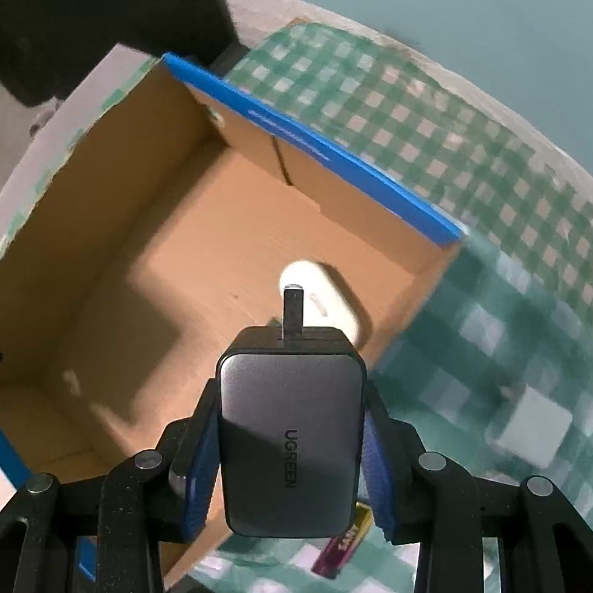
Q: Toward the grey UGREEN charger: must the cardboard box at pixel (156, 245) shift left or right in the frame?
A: right
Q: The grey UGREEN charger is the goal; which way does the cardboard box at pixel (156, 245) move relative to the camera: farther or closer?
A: closer
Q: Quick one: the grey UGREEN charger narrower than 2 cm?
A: no
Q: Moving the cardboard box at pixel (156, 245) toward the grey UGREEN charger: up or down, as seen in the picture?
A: down
